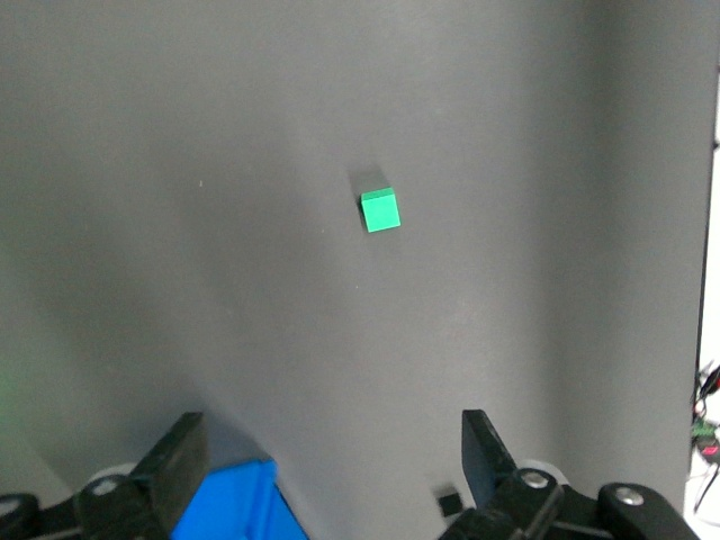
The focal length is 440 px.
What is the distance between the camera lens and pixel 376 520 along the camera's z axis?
70.4cm

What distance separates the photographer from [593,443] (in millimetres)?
648

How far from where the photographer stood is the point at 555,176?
18.92 inches

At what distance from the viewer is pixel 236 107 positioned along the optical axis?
0.443m

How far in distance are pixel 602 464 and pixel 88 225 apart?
2.569ft

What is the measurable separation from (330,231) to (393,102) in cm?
15.4

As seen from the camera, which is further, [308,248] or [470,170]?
[308,248]

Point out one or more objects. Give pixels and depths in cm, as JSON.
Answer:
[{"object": "green cube", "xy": [381, 209], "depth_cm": 46.0}]

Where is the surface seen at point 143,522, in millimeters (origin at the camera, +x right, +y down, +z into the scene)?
(-44, 50, 87)

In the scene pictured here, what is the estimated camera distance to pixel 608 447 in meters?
0.651

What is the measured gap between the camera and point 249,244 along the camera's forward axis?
504 mm

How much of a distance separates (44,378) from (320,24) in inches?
22.01

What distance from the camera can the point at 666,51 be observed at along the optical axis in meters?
0.431

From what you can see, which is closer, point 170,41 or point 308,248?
point 170,41

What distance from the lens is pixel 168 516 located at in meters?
0.123

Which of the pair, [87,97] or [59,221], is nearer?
[87,97]

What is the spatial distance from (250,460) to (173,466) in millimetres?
574

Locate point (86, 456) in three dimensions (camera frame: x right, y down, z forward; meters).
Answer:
(-0.406, 0.265, 0.631)
